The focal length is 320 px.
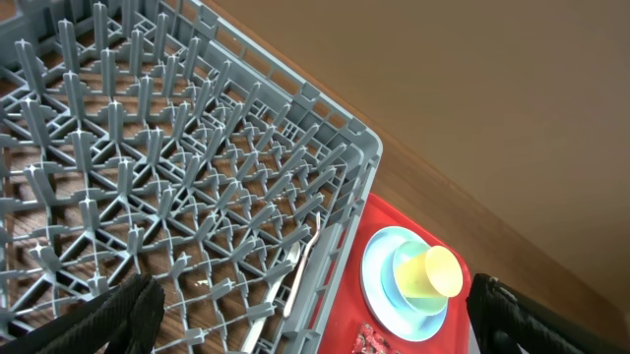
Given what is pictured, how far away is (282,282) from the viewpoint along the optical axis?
1.440 feet

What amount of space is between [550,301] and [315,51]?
77.7cm

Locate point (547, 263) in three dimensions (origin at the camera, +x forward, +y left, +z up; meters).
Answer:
(0.801, -0.587, -0.216)

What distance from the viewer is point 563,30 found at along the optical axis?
0.474 metres

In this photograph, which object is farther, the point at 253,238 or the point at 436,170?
the point at 436,170

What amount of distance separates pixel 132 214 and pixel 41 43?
27.4 cm

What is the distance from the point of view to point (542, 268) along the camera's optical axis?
780 mm

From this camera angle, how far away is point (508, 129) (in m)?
0.610

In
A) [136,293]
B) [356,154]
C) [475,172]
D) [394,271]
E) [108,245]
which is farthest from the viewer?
[475,172]

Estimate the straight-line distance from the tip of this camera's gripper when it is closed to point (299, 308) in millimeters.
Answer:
328

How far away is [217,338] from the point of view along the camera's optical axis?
0.370 m

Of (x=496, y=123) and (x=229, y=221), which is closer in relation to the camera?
(x=229, y=221)

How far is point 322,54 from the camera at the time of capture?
2.096 feet

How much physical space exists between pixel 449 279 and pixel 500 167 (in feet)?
1.080

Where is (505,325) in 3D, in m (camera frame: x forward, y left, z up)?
(0.078, -0.047, -0.036)

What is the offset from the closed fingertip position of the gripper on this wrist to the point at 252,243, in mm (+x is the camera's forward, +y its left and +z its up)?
(310, 80, -49)

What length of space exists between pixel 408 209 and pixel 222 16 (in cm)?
53.3

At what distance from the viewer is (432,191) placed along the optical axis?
0.704 metres

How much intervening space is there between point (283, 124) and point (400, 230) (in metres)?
0.280

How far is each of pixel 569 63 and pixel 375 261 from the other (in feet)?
1.444

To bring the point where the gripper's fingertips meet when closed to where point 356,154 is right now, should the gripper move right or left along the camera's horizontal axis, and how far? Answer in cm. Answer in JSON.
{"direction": "right", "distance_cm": 7.2}

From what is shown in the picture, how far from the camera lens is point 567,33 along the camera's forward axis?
47.4cm

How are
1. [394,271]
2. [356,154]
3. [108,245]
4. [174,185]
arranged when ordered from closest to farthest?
[108,245] < [174,185] < [394,271] < [356,154]

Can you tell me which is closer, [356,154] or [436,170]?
[356,154]

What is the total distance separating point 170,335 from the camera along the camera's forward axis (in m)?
0.350

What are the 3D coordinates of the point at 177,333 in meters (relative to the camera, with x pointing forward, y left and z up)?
(0.353, 0.154, -0.174)

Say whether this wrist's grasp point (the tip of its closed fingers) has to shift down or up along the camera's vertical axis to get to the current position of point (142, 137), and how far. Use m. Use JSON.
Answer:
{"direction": "up", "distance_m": 0.088}
